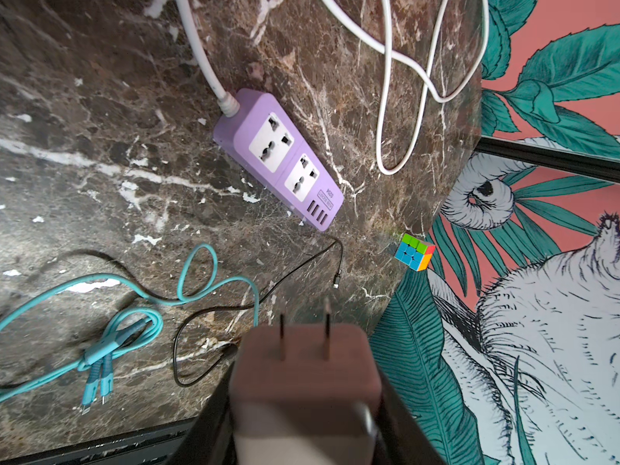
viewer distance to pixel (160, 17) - 15.3 centimetres.
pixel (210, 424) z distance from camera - 6.6 centimetres.
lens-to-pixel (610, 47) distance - 43.5 centimetres.
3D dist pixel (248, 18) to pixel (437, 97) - 35.0 centimetres.
